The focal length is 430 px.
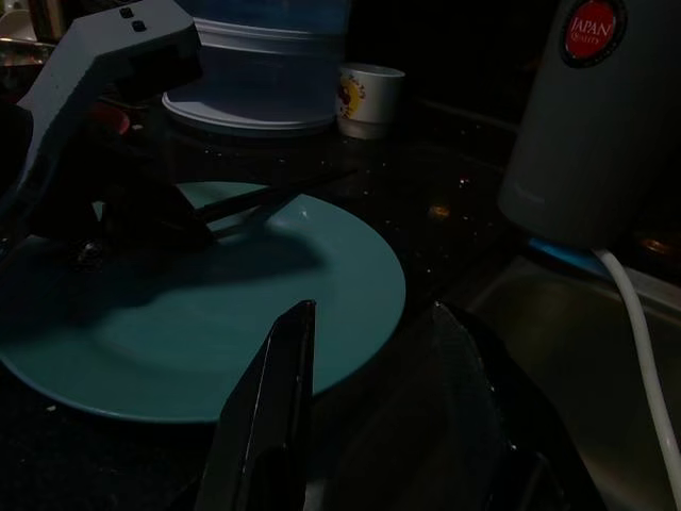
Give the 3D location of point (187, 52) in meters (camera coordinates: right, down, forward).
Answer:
(-0.071, -0.090, 0.198)

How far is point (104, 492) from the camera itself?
0.148m

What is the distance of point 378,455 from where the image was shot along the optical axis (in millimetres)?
224

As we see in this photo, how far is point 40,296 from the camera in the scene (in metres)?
0.212

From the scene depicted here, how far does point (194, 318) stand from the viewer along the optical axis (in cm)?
22.3

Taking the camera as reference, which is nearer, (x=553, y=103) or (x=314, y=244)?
(x=314, y=244)

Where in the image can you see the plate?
[318, 287]

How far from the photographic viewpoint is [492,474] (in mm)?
68

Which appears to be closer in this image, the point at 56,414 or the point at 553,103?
the point at 56,414

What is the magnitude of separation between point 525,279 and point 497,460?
0.336 m

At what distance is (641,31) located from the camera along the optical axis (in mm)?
277

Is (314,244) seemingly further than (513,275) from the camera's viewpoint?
No

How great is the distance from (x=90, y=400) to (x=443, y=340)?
0.134 m

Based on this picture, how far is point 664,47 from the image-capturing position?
0.275m

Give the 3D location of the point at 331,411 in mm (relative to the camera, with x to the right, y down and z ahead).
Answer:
(-4, 78, 205)

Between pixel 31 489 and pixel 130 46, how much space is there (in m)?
0.172

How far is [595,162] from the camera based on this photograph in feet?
1.064

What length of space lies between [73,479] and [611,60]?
377 mm
